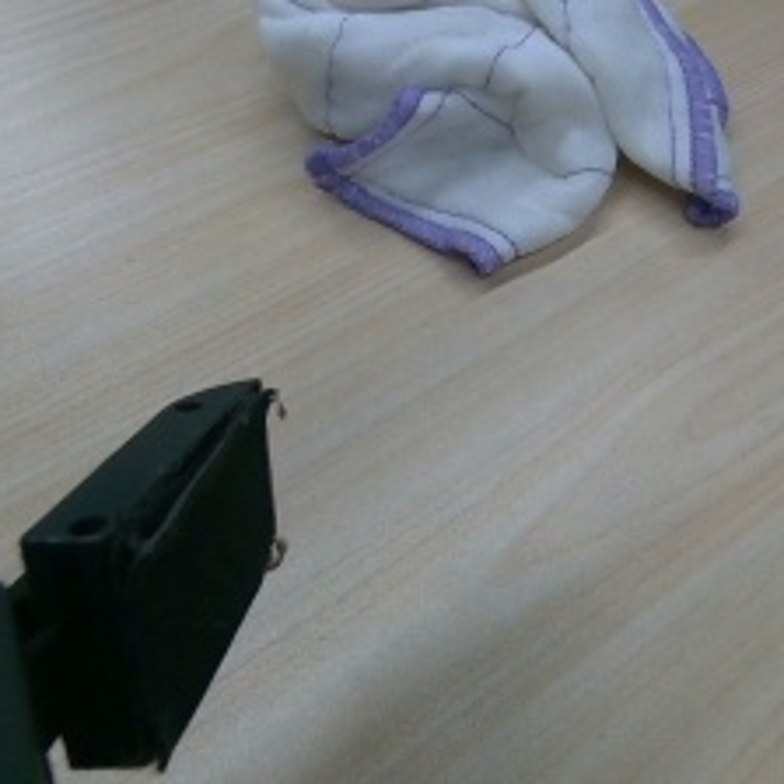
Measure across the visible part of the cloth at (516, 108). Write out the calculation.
Physical size ≈ 11.7 cm
Edges: (299, 108), (726, 108)
Size in the image = 726 − 299 = 427 px
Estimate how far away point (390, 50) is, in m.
0.186
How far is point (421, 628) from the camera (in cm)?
13.8
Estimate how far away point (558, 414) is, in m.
0.167
